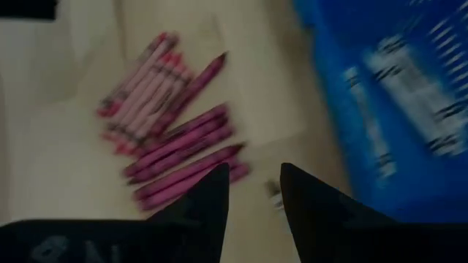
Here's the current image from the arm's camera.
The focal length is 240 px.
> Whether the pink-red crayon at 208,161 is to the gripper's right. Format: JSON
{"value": false}
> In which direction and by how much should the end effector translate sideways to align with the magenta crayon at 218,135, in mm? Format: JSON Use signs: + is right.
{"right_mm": -23}
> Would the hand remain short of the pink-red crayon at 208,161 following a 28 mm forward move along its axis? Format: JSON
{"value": true}
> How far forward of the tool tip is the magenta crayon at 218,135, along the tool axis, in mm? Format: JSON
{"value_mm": 72}
